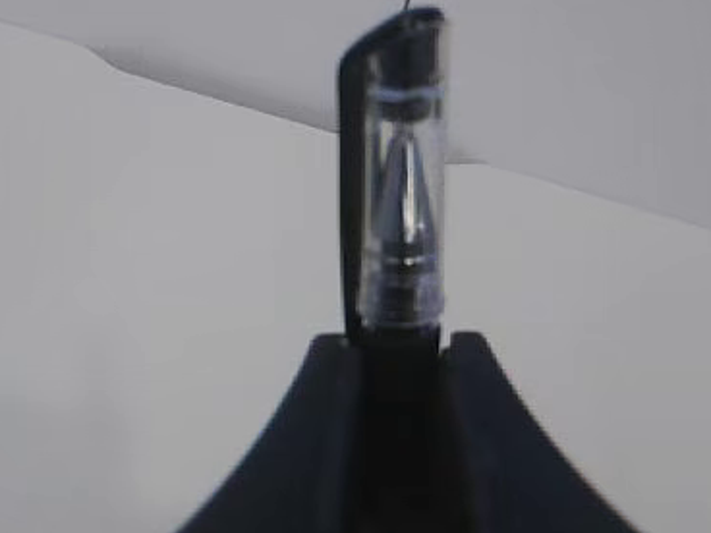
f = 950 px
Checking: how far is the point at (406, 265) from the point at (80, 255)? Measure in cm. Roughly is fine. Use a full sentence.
A string stretched from the point at (406, 265) to the point at (80, 255) would measure 63 centimeters.
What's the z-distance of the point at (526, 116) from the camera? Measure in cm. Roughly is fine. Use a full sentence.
From the lens, the point at (526, 116) is about 86 centimeters away.
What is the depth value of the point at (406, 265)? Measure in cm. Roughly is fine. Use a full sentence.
Relative to the camera, the point at (406, 265) sits at a depth of 11 centimeters.
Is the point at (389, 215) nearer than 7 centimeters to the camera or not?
no
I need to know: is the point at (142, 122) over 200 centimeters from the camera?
no
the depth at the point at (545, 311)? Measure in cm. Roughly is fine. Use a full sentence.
From where the picture was taken, the point at (545, 311) is about 77 centimeters away.
